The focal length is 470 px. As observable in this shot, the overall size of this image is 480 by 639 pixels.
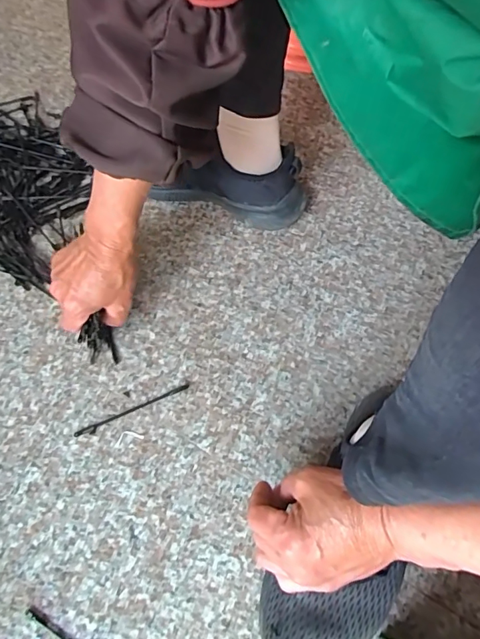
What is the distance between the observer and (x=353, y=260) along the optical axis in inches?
21.97

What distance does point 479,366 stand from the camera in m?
0.17

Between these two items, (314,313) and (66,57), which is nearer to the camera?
(314,313)

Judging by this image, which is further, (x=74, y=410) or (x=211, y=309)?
(x=211, y=309)

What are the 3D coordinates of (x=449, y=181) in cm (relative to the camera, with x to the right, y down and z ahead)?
(14.2, -9.4, 31.7)

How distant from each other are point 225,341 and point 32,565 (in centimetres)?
26.7

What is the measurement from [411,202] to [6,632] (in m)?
0.45

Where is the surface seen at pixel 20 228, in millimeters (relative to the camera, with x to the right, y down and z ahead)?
(-258, -107, 548)

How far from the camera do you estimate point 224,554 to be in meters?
0.40

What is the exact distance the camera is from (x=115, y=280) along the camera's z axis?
43.4 cm

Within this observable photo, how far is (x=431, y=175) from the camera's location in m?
0.33

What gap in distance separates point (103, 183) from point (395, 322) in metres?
0.34

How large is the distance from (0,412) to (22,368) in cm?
4.7

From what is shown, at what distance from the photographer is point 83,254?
17.10 inches

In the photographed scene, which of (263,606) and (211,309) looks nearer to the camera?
(263,606)

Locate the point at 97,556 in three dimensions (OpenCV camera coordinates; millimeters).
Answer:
(-122, 203, 398)

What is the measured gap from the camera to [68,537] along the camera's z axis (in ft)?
1.33

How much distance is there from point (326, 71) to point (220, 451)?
336mm

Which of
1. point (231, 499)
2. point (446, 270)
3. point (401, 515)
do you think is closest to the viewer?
point (401, 515)

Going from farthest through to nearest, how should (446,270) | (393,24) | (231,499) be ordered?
(446,270) → (231,499) → (393,24)

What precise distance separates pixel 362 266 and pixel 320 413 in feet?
0.63

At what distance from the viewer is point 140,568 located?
15.58 inches

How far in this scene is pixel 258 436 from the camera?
45.5cm
